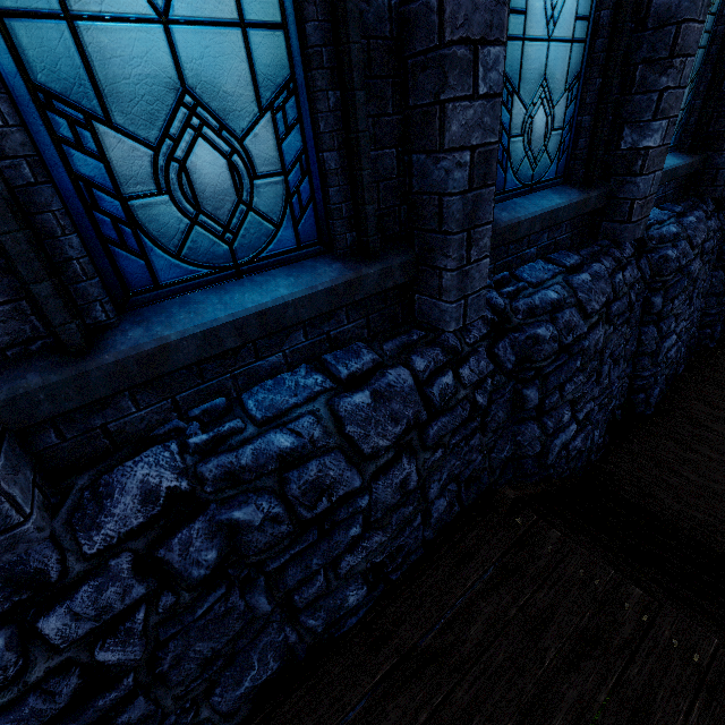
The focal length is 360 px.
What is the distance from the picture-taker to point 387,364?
273 centimetres

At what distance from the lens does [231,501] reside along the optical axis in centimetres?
206

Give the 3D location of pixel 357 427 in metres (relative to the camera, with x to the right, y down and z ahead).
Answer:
(-0.03, 0.43, 2.41)

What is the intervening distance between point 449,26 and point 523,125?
5.28ft

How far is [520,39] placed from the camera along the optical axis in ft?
9.12

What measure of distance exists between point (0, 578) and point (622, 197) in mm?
5839

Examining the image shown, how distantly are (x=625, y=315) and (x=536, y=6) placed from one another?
11.1 feet

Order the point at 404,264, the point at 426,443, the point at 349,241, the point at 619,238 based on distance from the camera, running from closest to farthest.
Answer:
the point at 349,241 → the point at 404,264 → the point at 426,443 → the point at 619,238

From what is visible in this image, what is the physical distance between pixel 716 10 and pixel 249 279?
6.71 m

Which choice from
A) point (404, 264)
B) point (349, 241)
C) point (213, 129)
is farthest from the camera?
point (404, 264)

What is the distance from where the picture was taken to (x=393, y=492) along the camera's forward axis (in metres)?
2.67

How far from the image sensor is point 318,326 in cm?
255

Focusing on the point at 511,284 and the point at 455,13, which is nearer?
the point at 455,13

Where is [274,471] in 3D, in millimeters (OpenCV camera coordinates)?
(-529, 659, 2186)

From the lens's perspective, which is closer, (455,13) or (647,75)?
(455,13)

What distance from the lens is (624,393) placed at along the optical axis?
5422 millimetres

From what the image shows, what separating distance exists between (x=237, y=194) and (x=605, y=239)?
4.34 meters

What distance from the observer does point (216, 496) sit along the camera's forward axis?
2047 millimetres

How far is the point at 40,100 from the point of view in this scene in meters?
1.44

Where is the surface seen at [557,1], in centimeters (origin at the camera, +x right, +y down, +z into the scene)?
(155, -285, 287)

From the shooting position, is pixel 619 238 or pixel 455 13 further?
pixel 619 238

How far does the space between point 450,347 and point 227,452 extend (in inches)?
74.5

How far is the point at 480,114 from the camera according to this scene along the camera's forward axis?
216 cm
